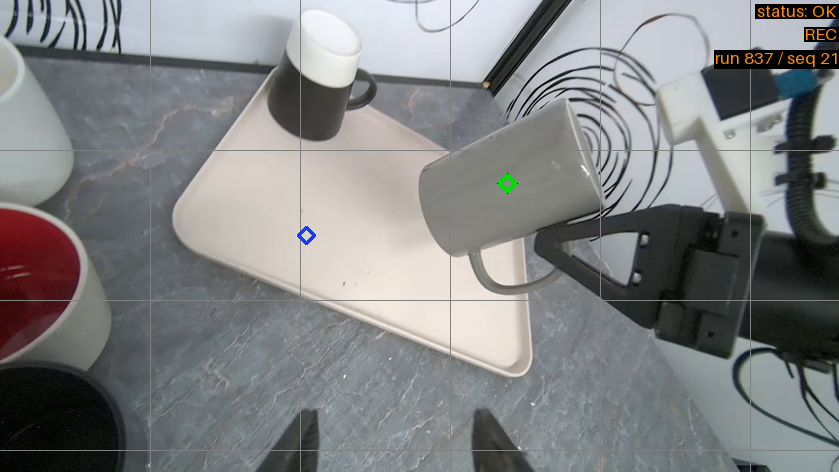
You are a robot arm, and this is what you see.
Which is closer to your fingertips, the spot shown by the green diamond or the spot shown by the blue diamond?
spot shown by the green diamond

